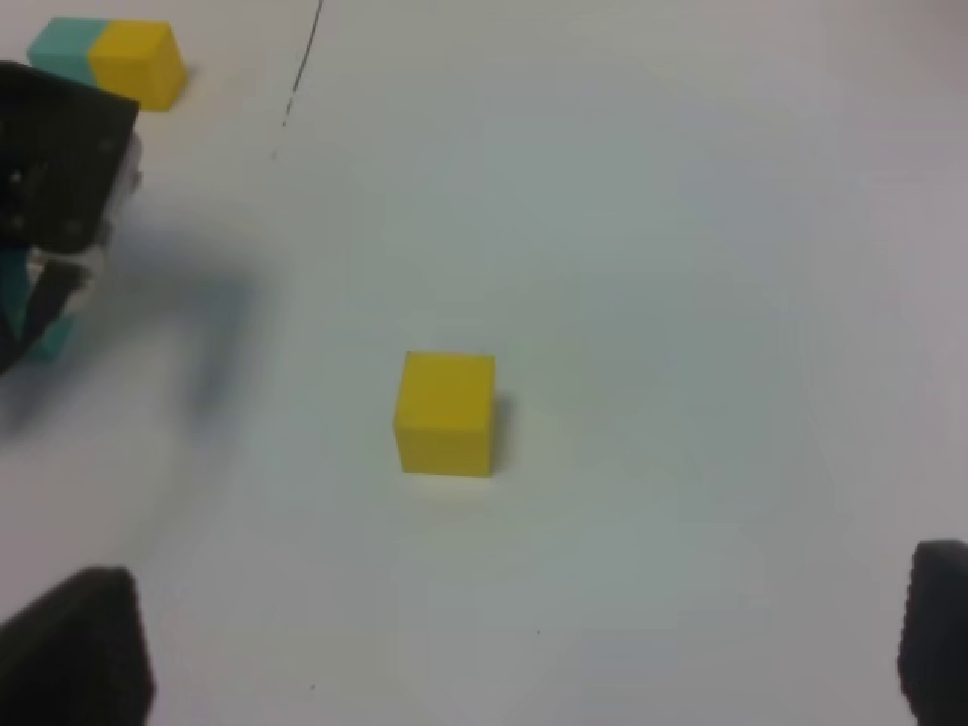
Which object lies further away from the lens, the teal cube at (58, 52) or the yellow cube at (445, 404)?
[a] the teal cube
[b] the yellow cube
a
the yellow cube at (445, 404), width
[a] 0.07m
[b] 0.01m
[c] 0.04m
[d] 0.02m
c
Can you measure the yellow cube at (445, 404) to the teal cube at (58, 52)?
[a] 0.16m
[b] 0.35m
b
